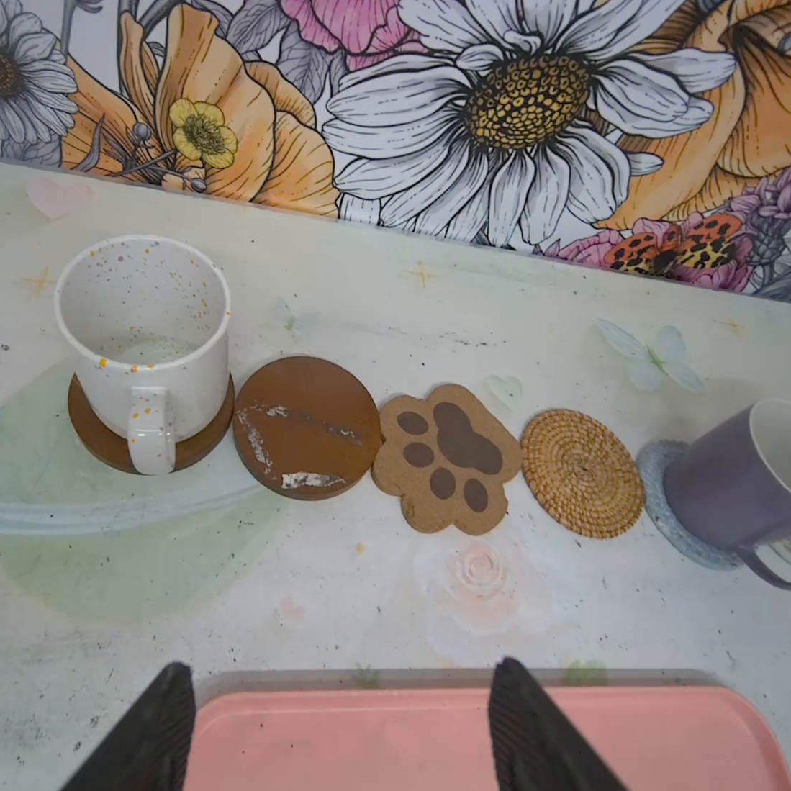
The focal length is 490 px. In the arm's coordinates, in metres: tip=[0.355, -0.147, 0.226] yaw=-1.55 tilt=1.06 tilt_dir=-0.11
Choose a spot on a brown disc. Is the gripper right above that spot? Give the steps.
Brown disc: at (98, 441)
Going straight down, the gripper lands at: (258, 736)
Gap right in the image ~ -0.116 m
Gap up in the image ~ 0.152 m
Image right, in the arm's axes = (cos(yaw), sin(yaw)) = (cos(-1.55), sin(-1.55)) = (0.021, -1.000)
Image up, in the arm's axes = (-sin(yaw), cos(yaw)) = (1.000, 0.021)
Move = gap right * image right + gap up * image up = -0.116 * (0.021, -1.000) + 0.152 * (1.000, 0.021) = (0.150, 0.119) m
New position = tip + move = (0.355, -0.147) + (0.150, 0.119) = (0.505, -0.028) m
Distance to move = sqrt(0.150**2 + 0.119**2) = 0.191 m
Lined up (within 0.02 m)? 0.191 >= 0.02, so no
